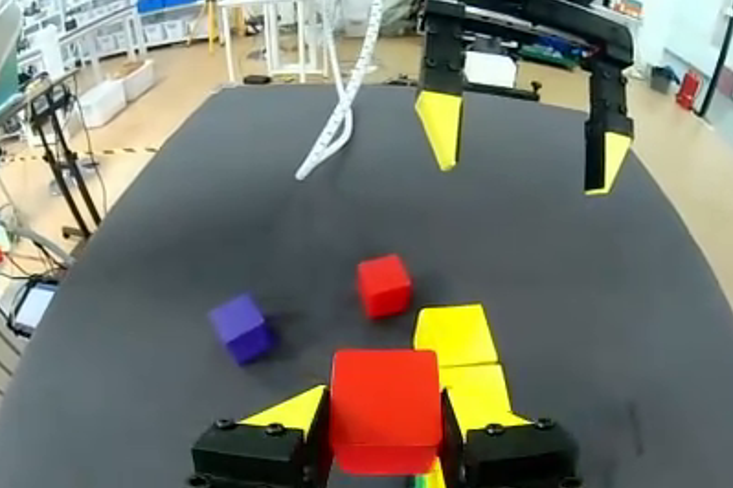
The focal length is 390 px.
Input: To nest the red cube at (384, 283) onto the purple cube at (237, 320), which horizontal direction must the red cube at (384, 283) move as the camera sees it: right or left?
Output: Left.
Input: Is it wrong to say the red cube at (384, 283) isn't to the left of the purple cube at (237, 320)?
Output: No.
